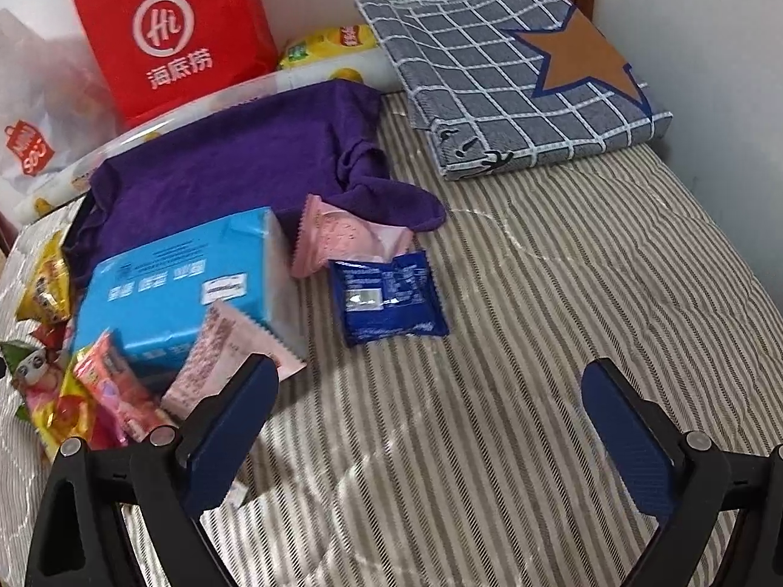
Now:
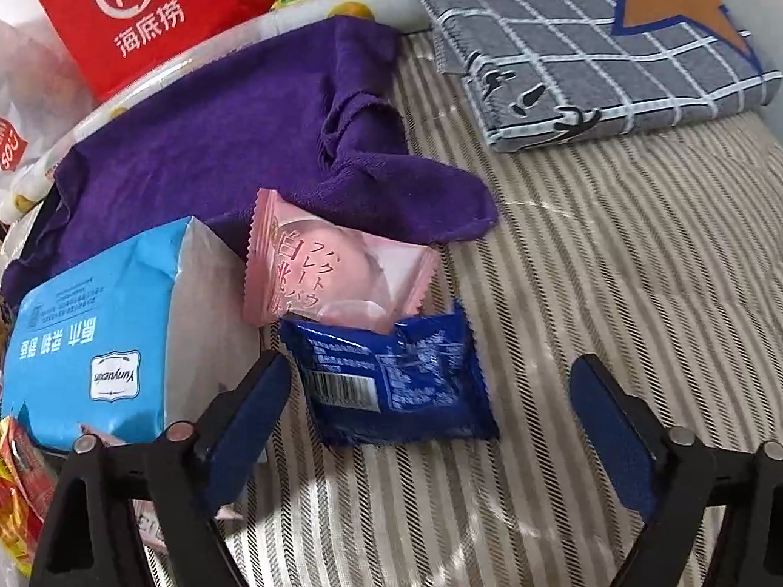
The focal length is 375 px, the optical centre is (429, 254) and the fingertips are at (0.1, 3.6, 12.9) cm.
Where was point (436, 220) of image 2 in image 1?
[410, 218]
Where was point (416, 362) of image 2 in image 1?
[403, 278]
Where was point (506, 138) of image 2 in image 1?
[451, 171]
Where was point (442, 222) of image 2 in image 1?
[414, 219]
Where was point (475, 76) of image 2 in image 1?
[433, 131]
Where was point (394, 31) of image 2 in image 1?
[377, 92]
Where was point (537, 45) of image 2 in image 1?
[475, 110]
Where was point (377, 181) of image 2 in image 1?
[376, 194]
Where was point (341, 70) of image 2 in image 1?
[346, 123]
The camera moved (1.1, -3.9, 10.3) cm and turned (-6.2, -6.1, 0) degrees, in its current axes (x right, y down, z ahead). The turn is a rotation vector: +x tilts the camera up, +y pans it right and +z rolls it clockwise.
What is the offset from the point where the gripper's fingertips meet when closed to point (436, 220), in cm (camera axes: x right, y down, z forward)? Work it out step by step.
Match in image 1: (410, 218)
Lens distortion: small
Without the rotation = (410, 218) rotated by (6.2, 6.1, 0) degrees = (450, 176)
Disparity in y = 176 - 220 = -44 px
Pixels from centre = 176 - 254 = -78 px
Depth = (focal length × move down - pixels from centre × move ahead) / disparity = (375 × (-3.9) - (-78) × 10.3) / (-44) = (-1462.5 - (-803.4)) / (-44) = -659.1 / (-44) = 15.0 cm
Right of the camera = (x - centre x) × depth / focal length = (436 - 429) × 15.0 / 375 = 0.3 cm
Down from the camera = (y - centre y) × depth / focal length = (220 - 254) × 15.0 / 375 = -1.4 cm
Offset = (right, down, depth) - fingertips = (0.3, -1.4, 15.0) - (0.1, 3.6, 12.9) = (0.2, -5.0, 2.1) cm
Between the fingers? no
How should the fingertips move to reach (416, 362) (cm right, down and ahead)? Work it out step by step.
Match in image 1: (403, 278)
Lens distortion: small
Without the rotation = (403, 278) rotated by (6.2, 6.1, 0) degrees = (443, 237)
Disparity in y = 237 - 362 = -125 px
Pixels from centre = 237 - 254 = -17 px
Depth = (focal length × move down - pixels from centre × move ahead) / disparity = (375 × (-3.9) - (-17) × 10.3) / (-125) = (-1462.5 - (-175.1)) / (-125) = -1287.4 / (-125) = 10.3 cm
Right of the camera = (x - centre x) × depth / focal length = (416 - 429) × 10.3 / 375 = -0.4 cm
Down from the camera = (y - centre y) × depth / focal length = (362 - 254) × 10.3 / 375 = 3.0 cm
Offset = (right, down, depth) - fingertips = (-0.4, 3.0, 10.3) - (0.1, 3.6, 12.9) = (-0.5, -0.6, -2.6) cm
Between the fingers? maybe
